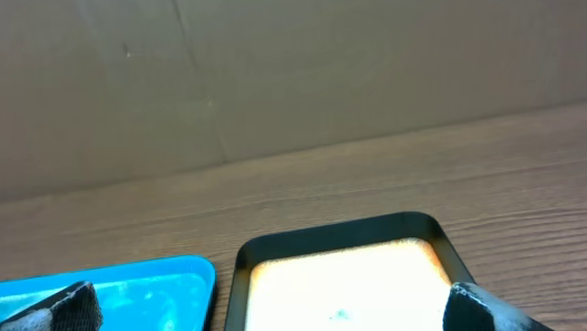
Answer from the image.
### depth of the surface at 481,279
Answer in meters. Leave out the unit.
0.318

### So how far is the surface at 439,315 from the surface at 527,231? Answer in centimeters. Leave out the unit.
14.9

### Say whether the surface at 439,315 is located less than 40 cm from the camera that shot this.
Yes.

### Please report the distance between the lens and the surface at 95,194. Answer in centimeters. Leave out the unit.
65.8

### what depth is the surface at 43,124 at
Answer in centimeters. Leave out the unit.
63.3

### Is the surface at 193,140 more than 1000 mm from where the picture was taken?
No.

